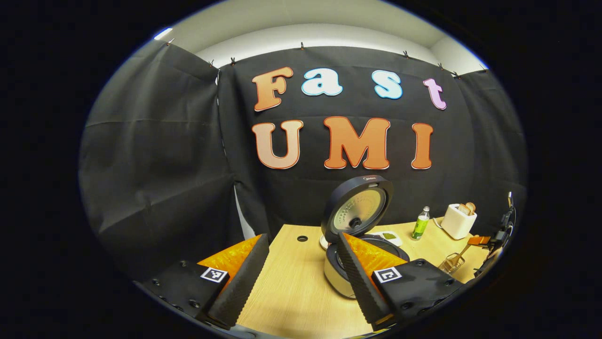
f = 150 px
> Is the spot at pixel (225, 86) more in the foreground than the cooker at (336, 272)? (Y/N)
N.
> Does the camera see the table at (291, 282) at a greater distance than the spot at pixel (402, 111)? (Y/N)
N.
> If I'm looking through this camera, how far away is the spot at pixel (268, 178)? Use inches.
38.5 in.
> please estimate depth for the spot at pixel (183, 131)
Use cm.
59.0 cm.
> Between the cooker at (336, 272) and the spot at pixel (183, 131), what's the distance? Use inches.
37.8 in.
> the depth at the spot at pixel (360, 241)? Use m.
0.122 m.
